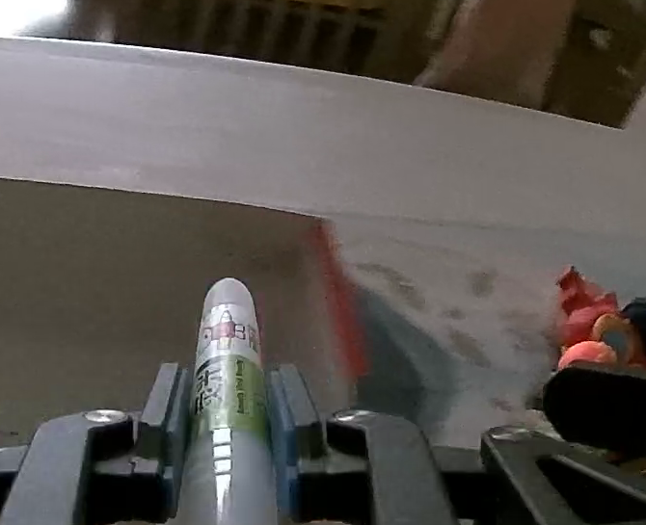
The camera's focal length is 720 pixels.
* **distance camera to pixel [431, 462] (inches):** 4
* **viewer distance to pixel [607, 104] (inches):** 111
* **camera range gap pixel [77, 313] over pixel [523, 448] (inches):** 10
* **additional distance pixel [163, 21] beyond pixel [414, 518] (inches):** 73
* **depth reading for pixel [536, 487] (inches):** 3
* **straight-line distance pixel [431, 462] to pixel [77, 313] (inches):** 11
* **3D dist pixel [414, 518] to pixel [607, 104] (inches):** 120
